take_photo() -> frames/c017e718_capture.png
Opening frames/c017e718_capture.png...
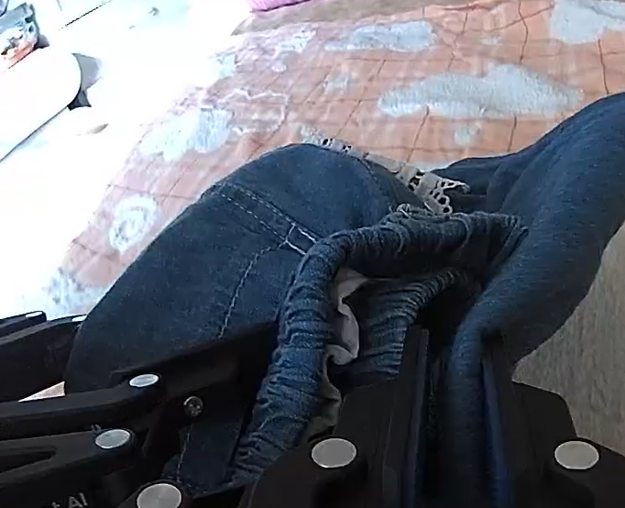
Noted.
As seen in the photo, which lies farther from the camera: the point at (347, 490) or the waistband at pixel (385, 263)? The waistband at pixel (385, 263)
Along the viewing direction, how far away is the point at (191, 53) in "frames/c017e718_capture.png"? 91.4 cm
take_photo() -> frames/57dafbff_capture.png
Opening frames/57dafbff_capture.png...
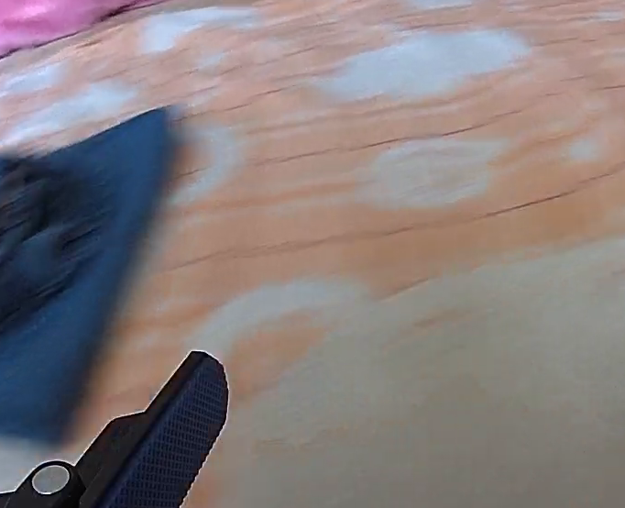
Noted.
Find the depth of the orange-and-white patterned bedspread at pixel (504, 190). 24.7 cm
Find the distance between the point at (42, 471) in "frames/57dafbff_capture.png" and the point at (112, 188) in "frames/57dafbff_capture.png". 25.7 cm
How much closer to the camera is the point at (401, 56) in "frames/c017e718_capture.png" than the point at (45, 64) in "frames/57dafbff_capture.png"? 14.4 cm
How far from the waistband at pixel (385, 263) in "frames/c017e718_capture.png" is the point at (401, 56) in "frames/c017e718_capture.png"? 47.8 cm
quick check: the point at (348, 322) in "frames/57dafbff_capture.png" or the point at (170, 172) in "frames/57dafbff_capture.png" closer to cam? The point at (348, 322) in "frames/57dafbff_capture.png"
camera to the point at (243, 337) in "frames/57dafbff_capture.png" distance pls 22.1 cm
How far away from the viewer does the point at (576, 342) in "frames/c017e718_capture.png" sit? 22.5 cm
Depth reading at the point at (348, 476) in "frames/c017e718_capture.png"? 7.4 cm
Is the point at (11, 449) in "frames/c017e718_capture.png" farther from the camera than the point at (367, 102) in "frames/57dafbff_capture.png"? No
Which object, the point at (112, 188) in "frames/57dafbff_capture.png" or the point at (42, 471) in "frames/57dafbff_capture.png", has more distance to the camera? The point at (112, 188) in "frames/57dafbff_capture.png"
